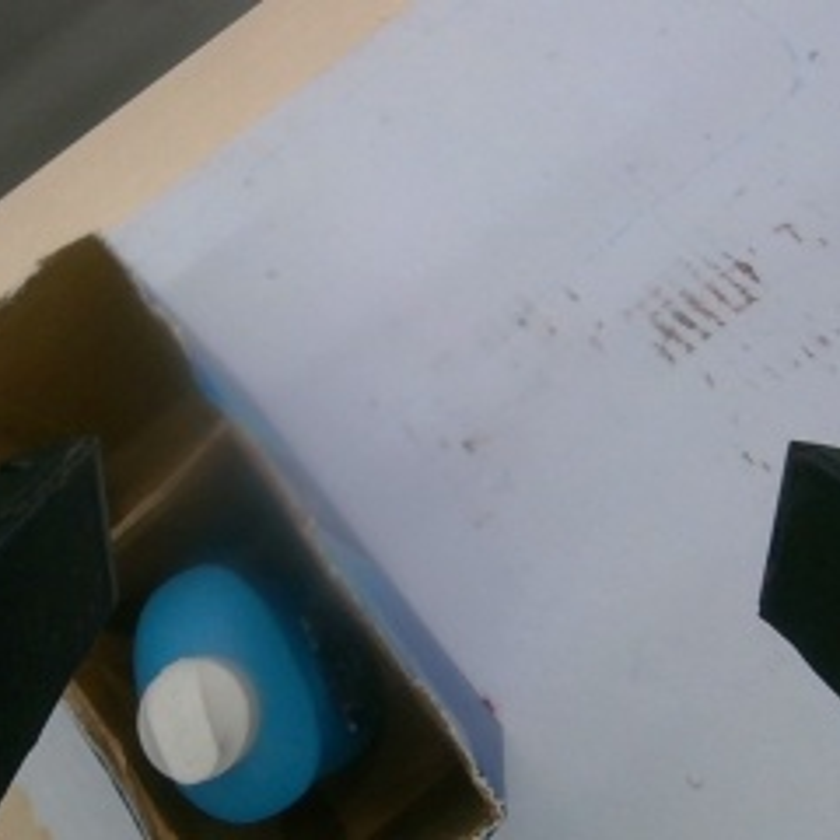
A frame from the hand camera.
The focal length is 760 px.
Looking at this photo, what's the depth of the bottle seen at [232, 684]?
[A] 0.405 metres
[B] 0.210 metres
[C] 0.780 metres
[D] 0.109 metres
B

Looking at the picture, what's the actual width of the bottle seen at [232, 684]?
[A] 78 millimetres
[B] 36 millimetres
A

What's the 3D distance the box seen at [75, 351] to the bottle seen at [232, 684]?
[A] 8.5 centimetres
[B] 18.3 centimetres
B

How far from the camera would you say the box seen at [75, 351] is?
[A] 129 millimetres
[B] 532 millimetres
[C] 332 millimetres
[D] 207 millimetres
C

